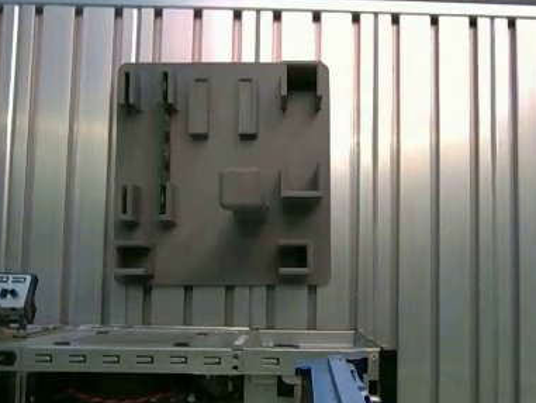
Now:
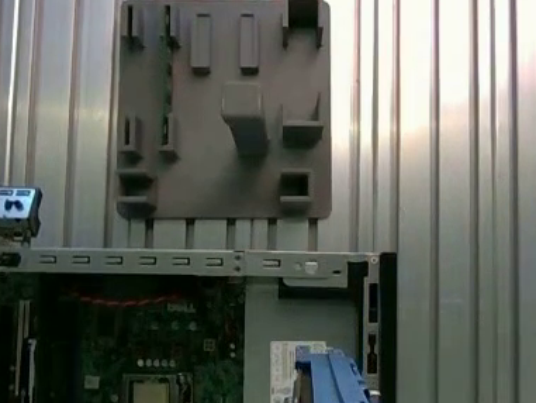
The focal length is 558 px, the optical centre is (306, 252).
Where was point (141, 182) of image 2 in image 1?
[138, 251]
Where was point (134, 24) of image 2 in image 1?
[131, 91]
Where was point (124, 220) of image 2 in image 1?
[121, 287]
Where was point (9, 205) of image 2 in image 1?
[4, 293]
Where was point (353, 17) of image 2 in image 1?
[353, 79]
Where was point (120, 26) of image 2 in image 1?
[117, 91]
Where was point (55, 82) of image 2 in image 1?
[52, 146]
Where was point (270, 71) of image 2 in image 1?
[269, 135]
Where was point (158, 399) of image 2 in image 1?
out of view
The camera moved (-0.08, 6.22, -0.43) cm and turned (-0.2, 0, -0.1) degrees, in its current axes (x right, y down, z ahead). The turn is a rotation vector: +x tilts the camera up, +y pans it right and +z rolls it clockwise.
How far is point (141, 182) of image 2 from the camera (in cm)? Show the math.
Same point in image 1: (138, 251)
Lens distortion: small
With the camera's turn undone = (138, 251) rotated by (0.2, 0, 0.1) degrees = (138, 249)
Parallax in y = 249 - 182 = 67 px
Pixels from centre = 249 - 252 = -3 px
Depth = (focal length * move down - pixels from centre * move ahead) / parallax = (558 * 6.22 - (-3) * (-0.43)) / 67 = (3470.76 - 1.29) / 67 = 3469.47 / 67 = 51.8 cm
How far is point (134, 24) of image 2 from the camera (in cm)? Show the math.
Same point in image 1: (131, 91)
Lens distortion: small
With the camera's turn undone = (131, 91) rotated by (0.2, 0, 0.1) degrees = (131, 89)
Parallax in y = 89 - 24 = 65 px
Pixels from centre = 89 - 252 = -163 px
Depth = (focal length * move down - pixels from centre * move ahead) / parallax = (558 * 6.22 - (-163) * (-0.43)) / 65 = (3470.76 - 70.09) / 65 = 3400.67 / 65 = 52.3 cm
